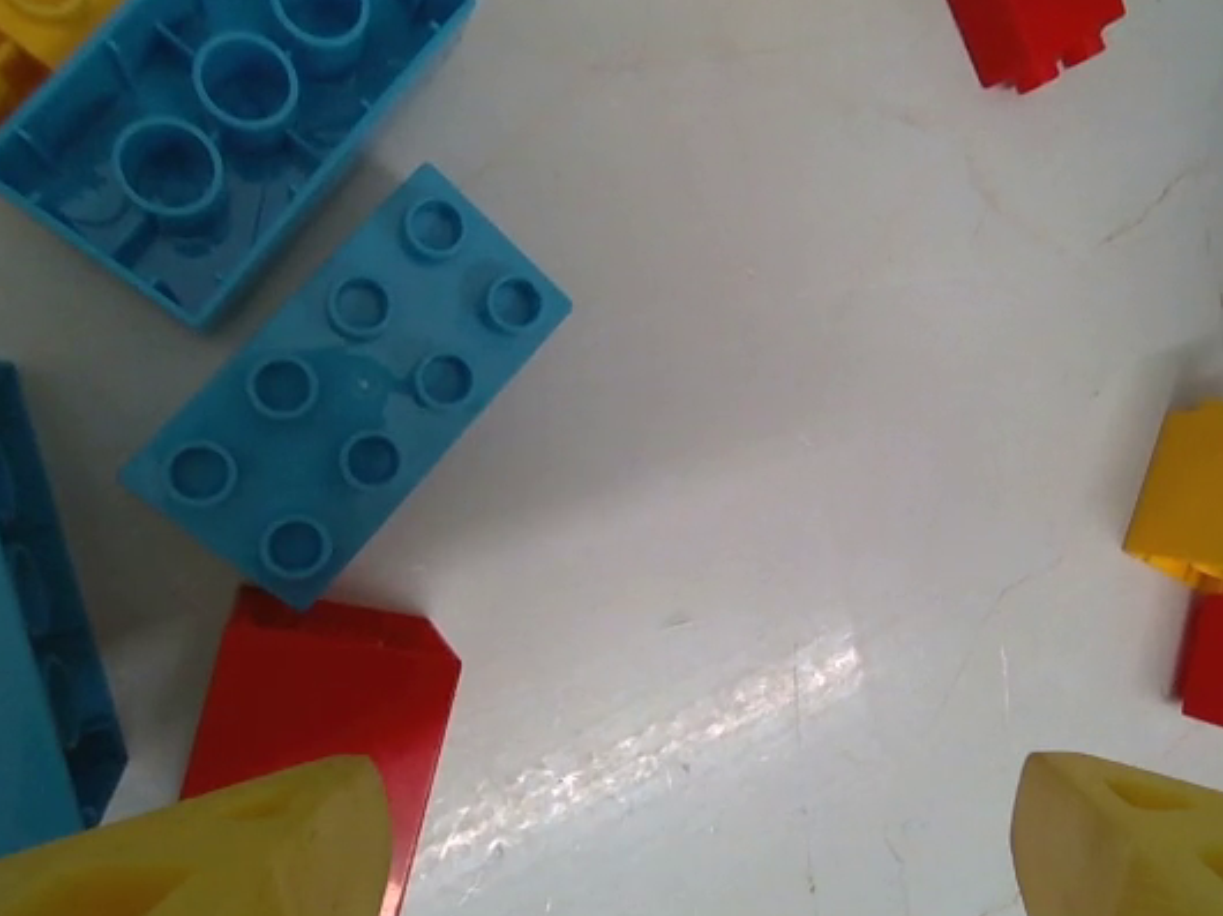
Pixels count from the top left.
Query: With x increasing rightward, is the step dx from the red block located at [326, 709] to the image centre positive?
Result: Yes
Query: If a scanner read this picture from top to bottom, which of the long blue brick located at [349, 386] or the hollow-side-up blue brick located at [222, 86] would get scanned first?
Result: The hollow-side-up blue brick
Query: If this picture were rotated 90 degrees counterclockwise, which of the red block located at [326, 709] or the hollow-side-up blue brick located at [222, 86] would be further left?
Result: The hollow-side-up blue brick
